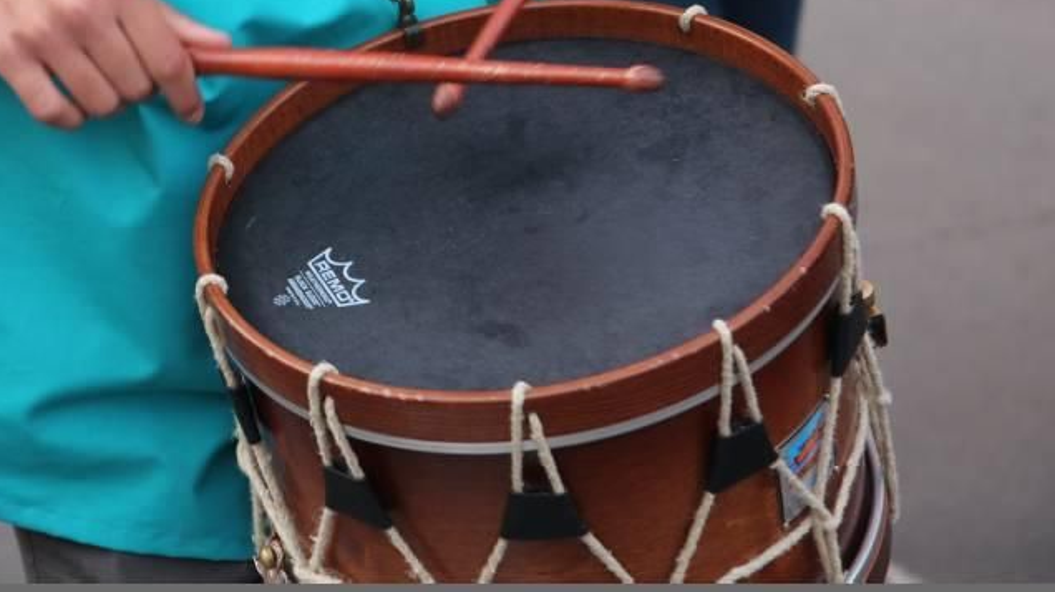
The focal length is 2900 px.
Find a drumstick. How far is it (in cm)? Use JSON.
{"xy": [412, 67], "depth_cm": 154.0}
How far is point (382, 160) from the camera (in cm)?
167.0
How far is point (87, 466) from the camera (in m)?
1.692
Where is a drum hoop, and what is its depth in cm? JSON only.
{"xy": [593, 383], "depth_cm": 145.7}
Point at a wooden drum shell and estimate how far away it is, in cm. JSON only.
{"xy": [573, 413], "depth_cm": 146.6}
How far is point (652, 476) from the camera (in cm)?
152.4
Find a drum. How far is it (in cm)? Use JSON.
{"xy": [553, 319], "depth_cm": 153.1}
